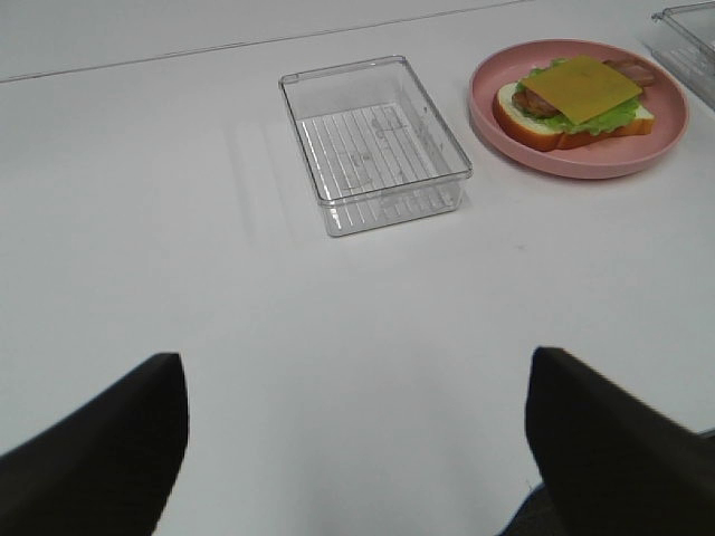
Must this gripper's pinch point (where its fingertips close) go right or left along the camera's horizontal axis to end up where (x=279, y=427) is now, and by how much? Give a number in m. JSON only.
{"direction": "left", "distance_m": 0.050}

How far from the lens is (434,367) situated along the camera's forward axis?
0.392m

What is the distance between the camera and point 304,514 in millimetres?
331

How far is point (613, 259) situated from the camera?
453 millimetres

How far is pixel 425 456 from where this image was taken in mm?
352

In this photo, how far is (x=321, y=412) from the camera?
14.63 inches

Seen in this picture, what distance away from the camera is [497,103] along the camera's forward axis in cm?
56.8

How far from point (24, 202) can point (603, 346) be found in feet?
1.666

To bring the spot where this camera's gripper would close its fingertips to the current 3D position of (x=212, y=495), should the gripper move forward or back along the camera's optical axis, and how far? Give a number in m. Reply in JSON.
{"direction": "forward", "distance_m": 0.219}

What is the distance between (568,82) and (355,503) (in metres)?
0.437

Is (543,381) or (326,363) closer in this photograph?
(543,381)

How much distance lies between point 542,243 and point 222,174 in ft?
0.984

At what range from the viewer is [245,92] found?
618mm

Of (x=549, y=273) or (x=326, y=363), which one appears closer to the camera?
(x=326, y=363)

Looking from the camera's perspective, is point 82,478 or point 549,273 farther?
point 549,273

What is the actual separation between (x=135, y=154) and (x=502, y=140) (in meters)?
0.359

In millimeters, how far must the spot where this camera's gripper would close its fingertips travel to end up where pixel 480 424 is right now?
272

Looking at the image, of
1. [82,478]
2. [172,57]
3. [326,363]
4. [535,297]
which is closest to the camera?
[82,478]

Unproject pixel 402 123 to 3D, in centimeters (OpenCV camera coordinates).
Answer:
(5.0, -12.6, 57.7)

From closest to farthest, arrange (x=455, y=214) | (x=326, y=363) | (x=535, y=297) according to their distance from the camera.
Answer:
(x=326, y=363) → (x=535, y=297) → (x=455, y=214)

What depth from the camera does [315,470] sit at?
1.139 feet

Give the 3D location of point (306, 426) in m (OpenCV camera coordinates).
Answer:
(-0.032, 0.121, 0.366)

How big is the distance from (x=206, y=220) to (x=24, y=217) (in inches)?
6.45

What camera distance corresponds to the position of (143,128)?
578 mm

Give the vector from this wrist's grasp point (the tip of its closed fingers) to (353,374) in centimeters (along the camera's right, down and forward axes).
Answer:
(-0.1, 6.1, 26.9)

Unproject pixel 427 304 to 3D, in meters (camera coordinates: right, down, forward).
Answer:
(0.056, 0.047, 0.428)

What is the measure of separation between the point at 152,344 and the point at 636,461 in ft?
1.256
